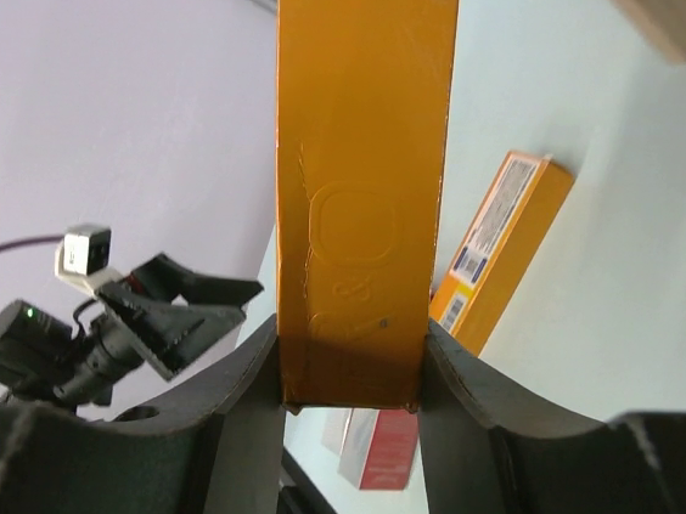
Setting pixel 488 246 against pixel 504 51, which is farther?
pixel 504 51

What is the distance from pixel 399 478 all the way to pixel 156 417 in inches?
17.42

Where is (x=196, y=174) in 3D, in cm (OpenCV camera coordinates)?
(-26.6, -15.1, 87.5)

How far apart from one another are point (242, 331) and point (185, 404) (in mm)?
862

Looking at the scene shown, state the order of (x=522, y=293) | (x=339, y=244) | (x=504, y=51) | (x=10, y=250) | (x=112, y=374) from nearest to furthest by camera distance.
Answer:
1. (x=339, y=244)
2. (x=522, y=293)
3. (x=112, y=374)
4. (x=504, y=51)
5. (x=10, y=250)

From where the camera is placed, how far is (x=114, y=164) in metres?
0.809

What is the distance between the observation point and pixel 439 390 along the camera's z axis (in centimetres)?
9.5

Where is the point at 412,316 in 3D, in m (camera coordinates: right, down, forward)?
(0.017, 0.015, 0.116)

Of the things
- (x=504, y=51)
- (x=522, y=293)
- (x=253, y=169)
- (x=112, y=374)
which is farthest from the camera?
(x=253, y=169)

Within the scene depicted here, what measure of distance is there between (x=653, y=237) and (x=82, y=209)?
80.6 cm

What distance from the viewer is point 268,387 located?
0.101 m

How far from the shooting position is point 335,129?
10.5 centimetres

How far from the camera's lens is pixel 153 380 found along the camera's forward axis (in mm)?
904

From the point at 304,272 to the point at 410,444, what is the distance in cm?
40.2

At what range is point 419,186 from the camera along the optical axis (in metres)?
0.109

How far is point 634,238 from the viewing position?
0.344m

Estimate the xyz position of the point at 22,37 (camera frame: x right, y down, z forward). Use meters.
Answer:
(-0.476, -0.327, 0.719)

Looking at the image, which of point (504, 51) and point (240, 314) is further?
point (504, 51)

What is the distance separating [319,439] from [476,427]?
58.5 cm

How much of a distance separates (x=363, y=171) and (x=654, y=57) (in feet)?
1.263

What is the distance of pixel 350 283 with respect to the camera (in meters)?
0.113

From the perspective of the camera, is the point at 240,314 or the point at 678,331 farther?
the point at 240,314

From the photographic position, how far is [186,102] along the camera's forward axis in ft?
2.776
